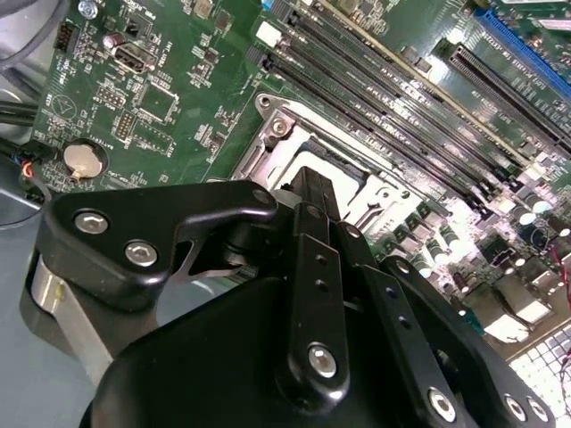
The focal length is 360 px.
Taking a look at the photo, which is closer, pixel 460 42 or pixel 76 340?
pixel 76 340

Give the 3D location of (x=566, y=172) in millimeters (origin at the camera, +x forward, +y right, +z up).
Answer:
(194, 156, 22)

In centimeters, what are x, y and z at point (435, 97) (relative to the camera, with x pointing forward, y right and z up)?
(17.2, 7.4, 5.6)

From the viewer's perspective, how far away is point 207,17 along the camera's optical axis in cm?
15.6

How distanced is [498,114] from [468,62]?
0.04 metres

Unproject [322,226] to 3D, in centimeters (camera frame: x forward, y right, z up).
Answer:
(11.3, 1.2, -0.4)

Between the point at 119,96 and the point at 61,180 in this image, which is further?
the point at 61,180

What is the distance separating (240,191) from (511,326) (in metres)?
0.20

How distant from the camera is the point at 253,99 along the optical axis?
0.577 feet

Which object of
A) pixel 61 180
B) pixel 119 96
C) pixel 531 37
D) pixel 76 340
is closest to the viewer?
pixel 76 340

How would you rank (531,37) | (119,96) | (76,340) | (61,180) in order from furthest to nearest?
(61,180)
(119,96)
(531,37)
(76,340)

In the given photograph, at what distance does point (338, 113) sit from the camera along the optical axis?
0.18 m

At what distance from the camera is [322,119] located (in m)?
0.18

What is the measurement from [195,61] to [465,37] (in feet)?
0.41

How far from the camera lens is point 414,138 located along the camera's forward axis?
7.14 inches

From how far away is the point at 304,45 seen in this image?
0.16m

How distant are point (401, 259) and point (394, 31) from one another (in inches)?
4.14

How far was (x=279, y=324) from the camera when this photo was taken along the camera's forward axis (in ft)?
0.24

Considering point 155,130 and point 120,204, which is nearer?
point 120,204

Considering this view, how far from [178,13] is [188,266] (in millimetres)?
121

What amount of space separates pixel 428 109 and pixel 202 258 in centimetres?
13.5

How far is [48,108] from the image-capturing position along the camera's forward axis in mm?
180

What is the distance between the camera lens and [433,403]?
63 millimetres
